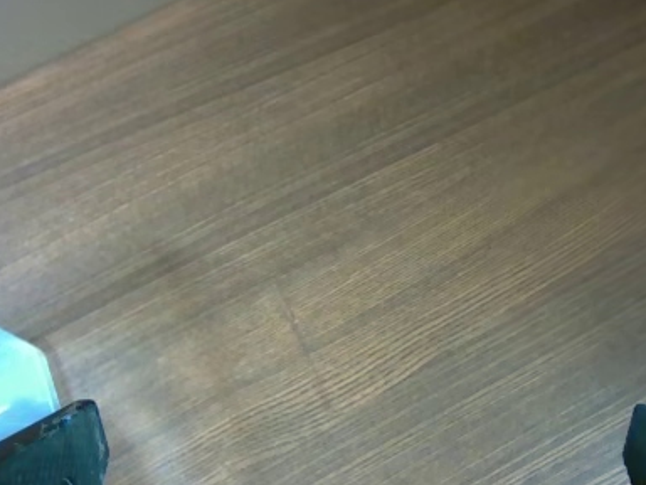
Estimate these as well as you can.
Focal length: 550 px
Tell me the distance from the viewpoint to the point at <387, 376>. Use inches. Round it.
Approx. 14 inches.

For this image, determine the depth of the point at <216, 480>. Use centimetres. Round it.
Approx. 34 centimetres.

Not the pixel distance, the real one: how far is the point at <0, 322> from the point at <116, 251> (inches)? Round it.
Approx. 4 inches.

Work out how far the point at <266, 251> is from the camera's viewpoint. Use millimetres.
Approx. 396 millimetres.

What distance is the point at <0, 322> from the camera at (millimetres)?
Approx. 405 millimetres.

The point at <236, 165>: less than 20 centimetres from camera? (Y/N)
N.

